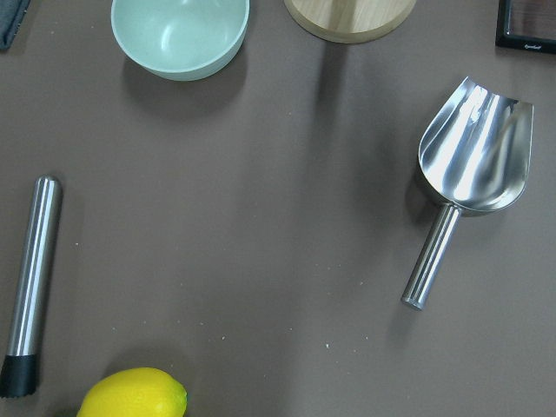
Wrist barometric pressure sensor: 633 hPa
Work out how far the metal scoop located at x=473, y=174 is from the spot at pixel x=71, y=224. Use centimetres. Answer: Around 39.3 cm.
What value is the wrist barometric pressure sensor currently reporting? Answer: The wrist barometric pressure sensor is reporting 633 hPa.
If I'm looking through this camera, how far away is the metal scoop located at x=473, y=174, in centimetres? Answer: Close to 37.0 cm.
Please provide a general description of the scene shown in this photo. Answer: The photo shows a plain, greyish-brown surface with several items spread around its edges, leaving the middle empty. They include a pale green bowl, a round wooden item, a metal rod with a black end, a shiny metal scoop and a yellow lemon-like fruit. A dark-framed item and a piece of dark fabric are partly visible at the upper corners.
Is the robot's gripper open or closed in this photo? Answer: The gripper is not visible in this photo, so its state cannot be determined.
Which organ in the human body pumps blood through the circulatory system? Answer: The heart
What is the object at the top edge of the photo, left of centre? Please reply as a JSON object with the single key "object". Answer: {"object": "bowl"}
